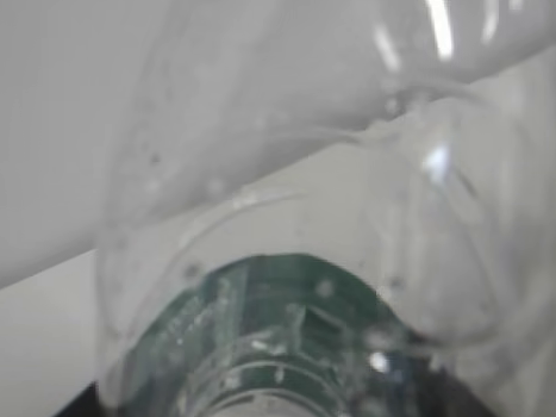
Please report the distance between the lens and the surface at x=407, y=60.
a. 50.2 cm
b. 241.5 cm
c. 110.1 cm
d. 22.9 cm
a.

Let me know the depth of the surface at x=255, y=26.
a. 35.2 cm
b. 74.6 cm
a.

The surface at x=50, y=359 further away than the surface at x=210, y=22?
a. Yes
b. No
b.

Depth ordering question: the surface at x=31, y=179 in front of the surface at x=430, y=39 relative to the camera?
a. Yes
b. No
a.

